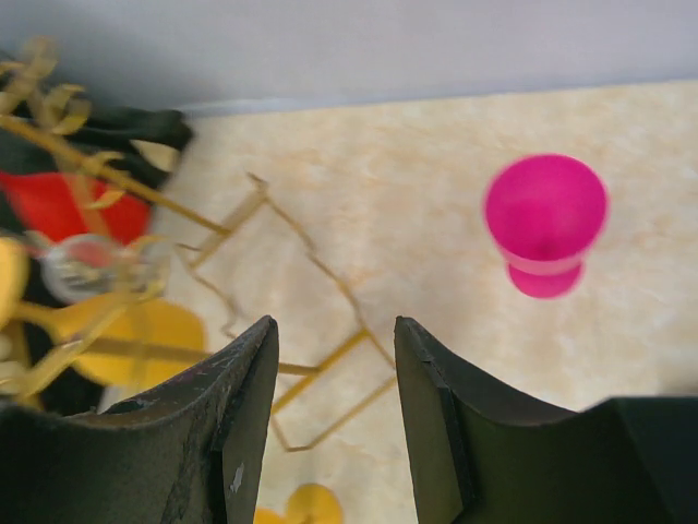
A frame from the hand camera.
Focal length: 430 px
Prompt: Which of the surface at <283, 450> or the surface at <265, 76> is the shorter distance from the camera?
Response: The surface at <283, 450>

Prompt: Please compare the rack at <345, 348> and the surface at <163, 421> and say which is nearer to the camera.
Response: The surface at <163, 421>

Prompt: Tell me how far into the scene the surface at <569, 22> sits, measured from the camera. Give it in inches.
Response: About 16.3 inches

